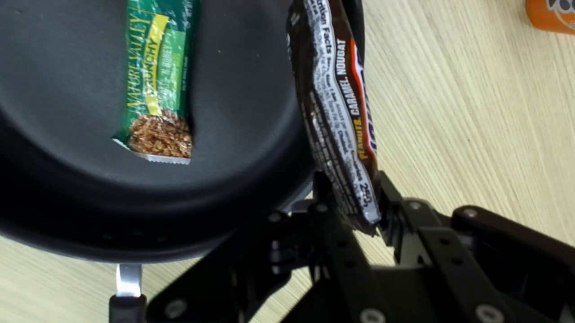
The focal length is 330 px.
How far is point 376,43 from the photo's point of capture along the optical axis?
0.257 m

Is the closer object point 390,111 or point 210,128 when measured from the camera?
point 210,128

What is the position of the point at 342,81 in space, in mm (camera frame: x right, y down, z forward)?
(21, -31, 135)

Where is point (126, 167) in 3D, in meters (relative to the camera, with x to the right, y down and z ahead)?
(-0.134, 0.008, 0.266)

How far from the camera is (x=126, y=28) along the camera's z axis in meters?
0.206

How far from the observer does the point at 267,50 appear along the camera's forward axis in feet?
0.799

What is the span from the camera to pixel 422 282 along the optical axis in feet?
0.287

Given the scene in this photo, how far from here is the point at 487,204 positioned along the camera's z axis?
361mm

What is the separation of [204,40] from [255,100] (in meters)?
0.057

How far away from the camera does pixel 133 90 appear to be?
0.219 metres

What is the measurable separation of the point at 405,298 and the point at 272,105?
0.201m

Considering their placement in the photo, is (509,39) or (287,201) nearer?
(287,201)

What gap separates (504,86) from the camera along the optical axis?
0.970ft

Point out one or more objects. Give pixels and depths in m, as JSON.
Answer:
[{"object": "green granola bar", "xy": [157, 85], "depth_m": 0.219}]

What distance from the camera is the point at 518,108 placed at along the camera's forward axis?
309 mm

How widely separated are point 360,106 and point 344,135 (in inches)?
0.56

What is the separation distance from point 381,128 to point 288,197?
112 mm

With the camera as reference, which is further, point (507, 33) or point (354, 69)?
point (507, 33)
